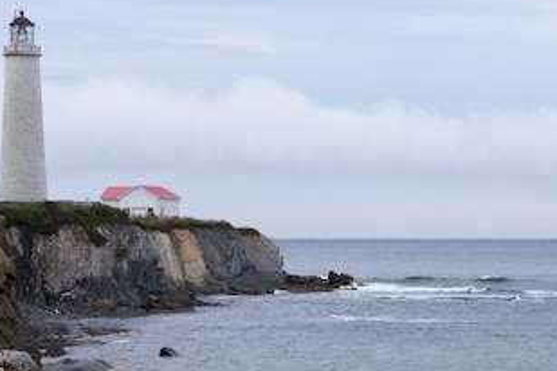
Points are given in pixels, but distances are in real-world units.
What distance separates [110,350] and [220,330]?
10761mm

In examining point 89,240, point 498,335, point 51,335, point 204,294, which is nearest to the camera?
point 51,335

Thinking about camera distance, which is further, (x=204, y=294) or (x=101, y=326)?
(x=204, y=294)

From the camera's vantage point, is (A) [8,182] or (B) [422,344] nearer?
(B) [422,344]

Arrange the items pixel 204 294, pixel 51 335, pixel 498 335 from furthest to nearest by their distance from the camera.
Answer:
pixel 204 294
pixel 498 335
pixel 51 335

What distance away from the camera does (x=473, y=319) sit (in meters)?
56.7

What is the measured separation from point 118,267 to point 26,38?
16.5m

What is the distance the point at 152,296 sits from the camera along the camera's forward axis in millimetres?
62473

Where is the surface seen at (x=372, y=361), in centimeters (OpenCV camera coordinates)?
(301, 565, 3616)

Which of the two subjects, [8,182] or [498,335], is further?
[8,182]

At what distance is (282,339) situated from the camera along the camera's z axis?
4331 centimetres

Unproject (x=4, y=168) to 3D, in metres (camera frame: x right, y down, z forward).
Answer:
(-16.11, -0.98, 67.81)

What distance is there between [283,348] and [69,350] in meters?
8.25

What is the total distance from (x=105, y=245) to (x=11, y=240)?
7501 mm

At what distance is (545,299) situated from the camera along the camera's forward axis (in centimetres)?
7605

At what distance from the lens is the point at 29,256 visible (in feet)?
177

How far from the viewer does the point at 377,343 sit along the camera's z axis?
139ft

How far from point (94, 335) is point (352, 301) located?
105 ft

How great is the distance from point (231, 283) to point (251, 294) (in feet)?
16.5

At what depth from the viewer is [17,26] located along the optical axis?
68887 mm

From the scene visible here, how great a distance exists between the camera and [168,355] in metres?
36.0

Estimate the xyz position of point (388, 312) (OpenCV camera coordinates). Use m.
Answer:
(6.03, 6.98, 61.85)

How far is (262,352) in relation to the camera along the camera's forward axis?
38496mm
